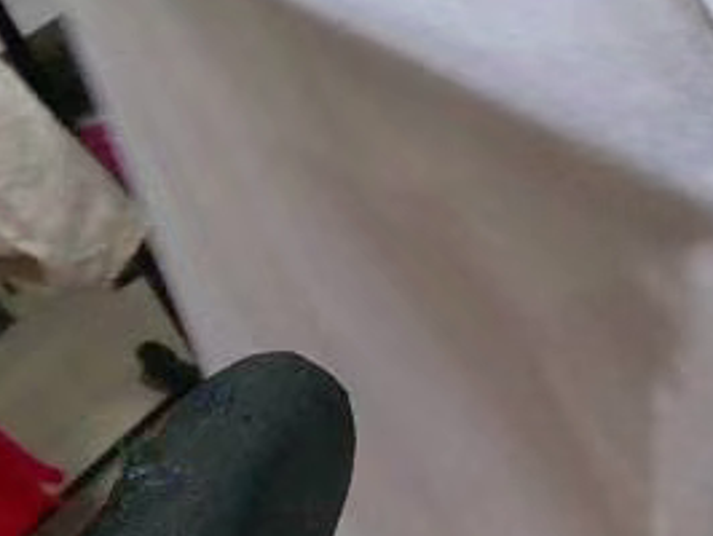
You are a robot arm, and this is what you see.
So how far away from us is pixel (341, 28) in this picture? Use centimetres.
21.2 cm
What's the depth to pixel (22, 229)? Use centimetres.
104.8 cm
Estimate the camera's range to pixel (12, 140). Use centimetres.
102.5 cm
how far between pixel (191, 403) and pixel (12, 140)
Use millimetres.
981 mm
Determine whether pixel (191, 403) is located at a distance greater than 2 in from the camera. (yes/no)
yes
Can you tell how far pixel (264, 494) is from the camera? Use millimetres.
76 mm
